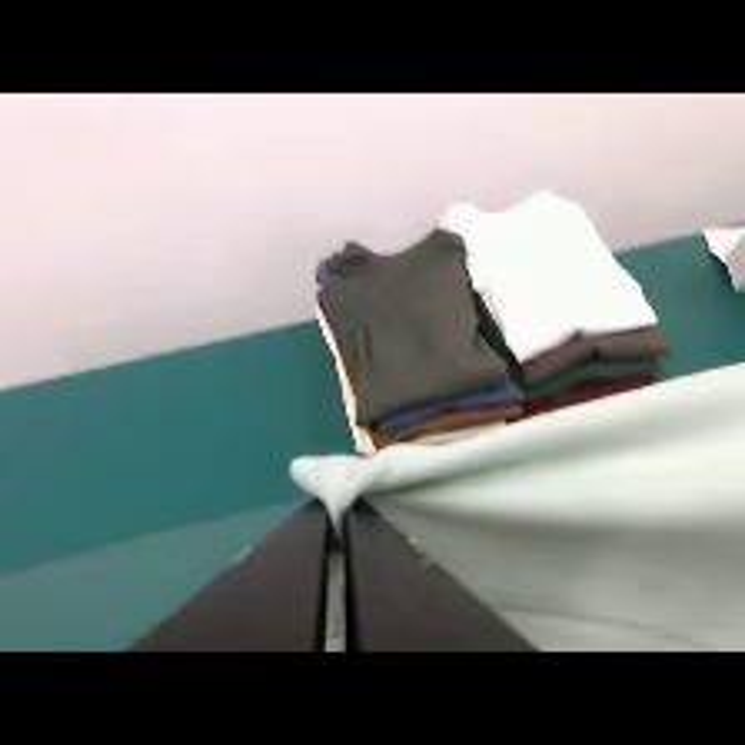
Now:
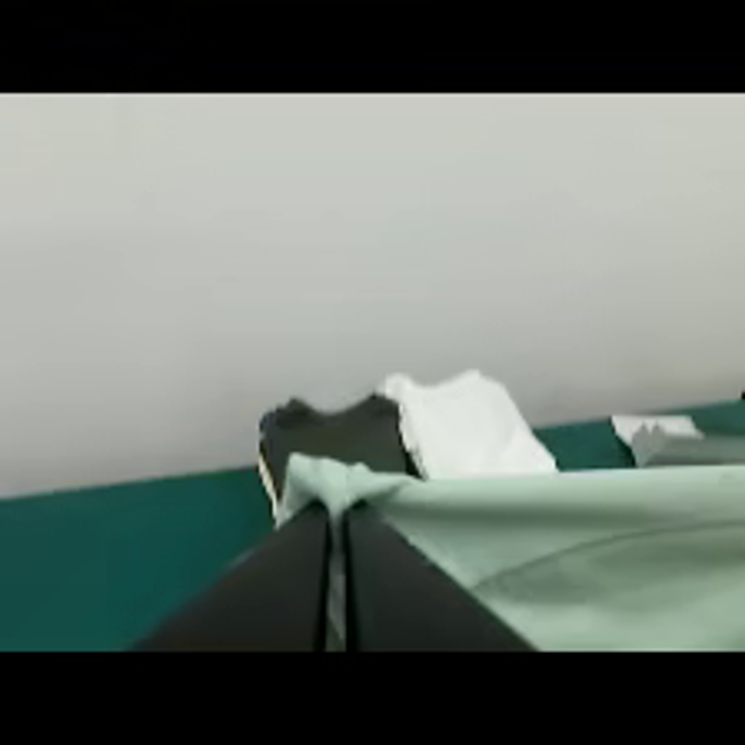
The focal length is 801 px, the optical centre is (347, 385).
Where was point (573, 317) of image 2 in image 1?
[659, 121]
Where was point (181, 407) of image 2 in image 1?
[230, 264]
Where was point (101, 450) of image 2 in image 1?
[154, 316]
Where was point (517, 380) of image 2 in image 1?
[594, 200]
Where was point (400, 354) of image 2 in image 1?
[463, 183]
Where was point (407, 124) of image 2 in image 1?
out of view
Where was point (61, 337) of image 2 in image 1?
[93, 200]
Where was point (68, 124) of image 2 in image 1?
out of view
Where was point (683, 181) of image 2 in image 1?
out of view
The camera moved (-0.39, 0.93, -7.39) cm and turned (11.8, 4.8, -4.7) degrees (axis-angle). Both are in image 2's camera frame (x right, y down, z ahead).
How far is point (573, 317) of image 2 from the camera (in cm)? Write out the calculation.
In image 1: (659, 121)
Lens distortion: small
Corrected for the turn = (659, 121) rotated by (-11.8, -4.8, 4.7) degrees = (585, 321)
Shift in x = 585 − 573 = 12 px
Pixels from centre = 585 − 347 = 238 px
Depth = (focal length × move right − pixels from centre × move ahead) ÷ shift = (801 × (-0.39) − 238 × (-7.39)) ÷ 12 = (-312.39 − (-1758.82)) ÷ 12 = 1446.43 ÷ 12 = 120.5 cm
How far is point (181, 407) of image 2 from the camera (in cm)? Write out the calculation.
In image 1: (230, 264)
Lens distortion: small
Corrected for the turn = (230, 264) rotated by (-11.8, -4.8, 4.7) degrees = (166, 417)
Shift in x = 166 − 181 = -15 px
Pixels from centre = 166 − 347 = -181 px
Depth = (focal length × move right − pixels from centre × move ahead) ÷ shift = (801 × (-0.39) − (-181) × (-7.39)) ÷ (-15) = (-312.39 − 1337.59) ÷ (-15) = -1649.98 ÷ (-15) = 110.0 cm
